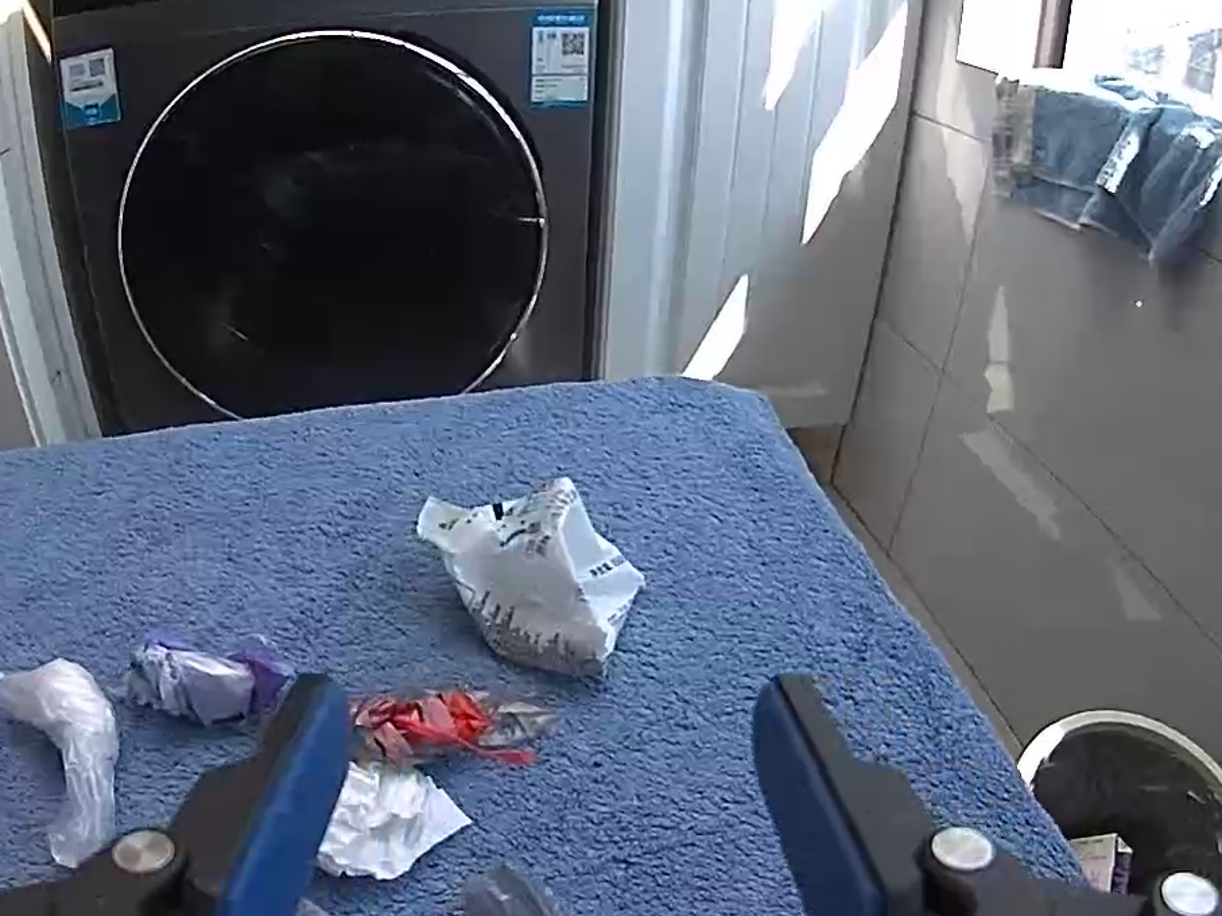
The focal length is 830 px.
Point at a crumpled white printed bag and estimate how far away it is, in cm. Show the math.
Pixel: (542, 575)
Edge pixels: (472, 617), (594, 526)
Size in the image = √((594 − 472)² + (617 − 526)²) = 152 px
Physical size ≈ 6.6 cm
Depth = focal length × physical size ÷ size in the image = 830 × 6.6 ÷ 152 = 36.0 cm
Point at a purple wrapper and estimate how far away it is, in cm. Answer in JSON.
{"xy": [200, 679], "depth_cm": 29.9}
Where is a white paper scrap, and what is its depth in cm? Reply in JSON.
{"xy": [387, 818], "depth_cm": 26.4}
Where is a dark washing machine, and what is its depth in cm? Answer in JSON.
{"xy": [321, 198], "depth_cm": 82.3}
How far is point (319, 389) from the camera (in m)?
0.94
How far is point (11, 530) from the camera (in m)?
0.40
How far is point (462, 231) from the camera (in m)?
0.87
